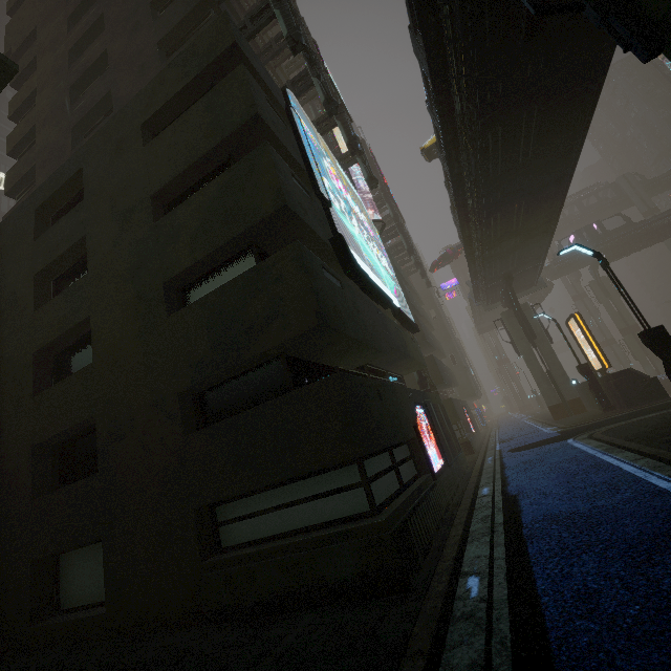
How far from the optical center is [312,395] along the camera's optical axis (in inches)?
247

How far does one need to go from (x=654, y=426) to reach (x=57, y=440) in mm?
19389

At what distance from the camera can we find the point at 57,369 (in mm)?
11219

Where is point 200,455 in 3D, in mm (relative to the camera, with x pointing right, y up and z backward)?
(-2866, -2554, -7137)

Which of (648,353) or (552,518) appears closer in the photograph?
(552,518)

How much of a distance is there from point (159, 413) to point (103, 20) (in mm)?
22016

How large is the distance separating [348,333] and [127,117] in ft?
35.6

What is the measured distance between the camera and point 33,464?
976cm

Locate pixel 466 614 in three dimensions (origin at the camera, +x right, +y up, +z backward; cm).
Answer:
(157, -336, -403)

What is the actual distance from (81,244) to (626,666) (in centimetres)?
1494

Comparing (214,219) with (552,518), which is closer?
(552,518)

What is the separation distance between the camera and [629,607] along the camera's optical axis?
10.8 feet

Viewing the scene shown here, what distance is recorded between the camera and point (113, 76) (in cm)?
1527

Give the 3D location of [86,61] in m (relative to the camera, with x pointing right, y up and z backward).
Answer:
(-12.49, 13.75, -16.83)

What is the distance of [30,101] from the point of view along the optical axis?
1961cm

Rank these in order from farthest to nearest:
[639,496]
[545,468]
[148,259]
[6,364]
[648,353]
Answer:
1. [648,353]
2. [6,364]
3. [545,468]
4. [148,259]
5. [639,496]

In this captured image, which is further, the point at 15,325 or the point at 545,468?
the point at 15,325

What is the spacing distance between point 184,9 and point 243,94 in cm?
933

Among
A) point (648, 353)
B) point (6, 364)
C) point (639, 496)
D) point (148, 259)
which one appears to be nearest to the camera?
point (639, 496)

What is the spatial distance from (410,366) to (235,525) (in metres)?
10.7

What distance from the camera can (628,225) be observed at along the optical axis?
44.4 meters

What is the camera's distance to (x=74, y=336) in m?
10.7

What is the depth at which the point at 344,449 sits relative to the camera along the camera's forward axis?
5.82 metres
